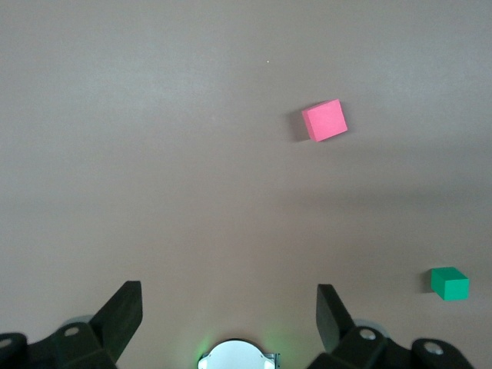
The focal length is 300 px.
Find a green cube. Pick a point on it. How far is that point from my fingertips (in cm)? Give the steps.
Where the fingertips would meet: at (229, 300), depth: about 16.4 cm
Green cube: at (450, 282), depth: about 62.2 cm
Ahead = object depth - fingertip depth = 62.2 - 16.4 = 45.8 cm
Right of the fingertips: about 43.5 cm
Down from the fingertips: about 13.7 cm
Straight-line distance = sqrt(ahead^2 + right^2 + down^2) = sqrt(45.8^2 + 43.5^2 + 13.7^2) = 64.6 cm
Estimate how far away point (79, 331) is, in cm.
10.4
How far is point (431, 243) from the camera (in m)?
0.652
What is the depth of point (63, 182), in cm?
63.4
